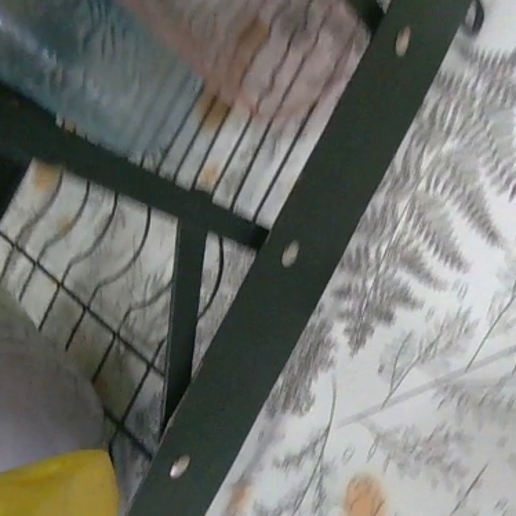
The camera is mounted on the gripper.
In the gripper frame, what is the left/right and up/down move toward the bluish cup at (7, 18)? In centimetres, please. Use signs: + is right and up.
[-14.9, 7.2]
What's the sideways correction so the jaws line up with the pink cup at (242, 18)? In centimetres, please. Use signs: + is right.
-4.0
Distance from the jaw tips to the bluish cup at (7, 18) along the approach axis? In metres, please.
0.206
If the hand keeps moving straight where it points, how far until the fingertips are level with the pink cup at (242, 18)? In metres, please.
0.212
